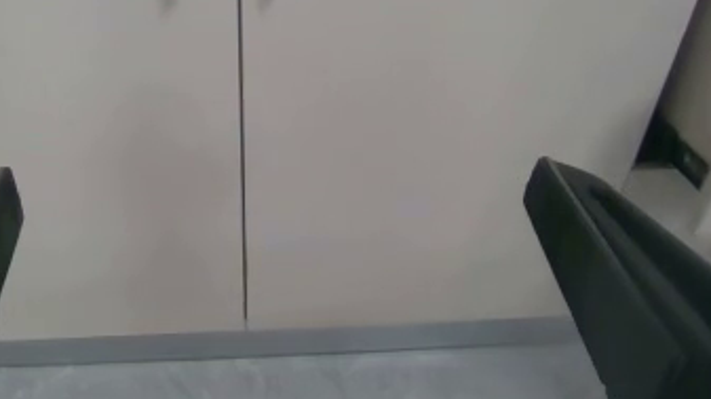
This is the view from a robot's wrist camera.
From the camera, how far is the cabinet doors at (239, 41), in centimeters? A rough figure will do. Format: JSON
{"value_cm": 61}
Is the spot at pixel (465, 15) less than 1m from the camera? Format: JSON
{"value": true}
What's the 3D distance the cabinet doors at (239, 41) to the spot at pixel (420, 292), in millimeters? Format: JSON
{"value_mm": 395}
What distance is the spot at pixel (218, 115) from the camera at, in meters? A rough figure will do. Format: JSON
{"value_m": 0.65}
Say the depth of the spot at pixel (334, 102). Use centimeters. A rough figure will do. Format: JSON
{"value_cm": 66}
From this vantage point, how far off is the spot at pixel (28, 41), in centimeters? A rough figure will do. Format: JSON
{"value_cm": 56}
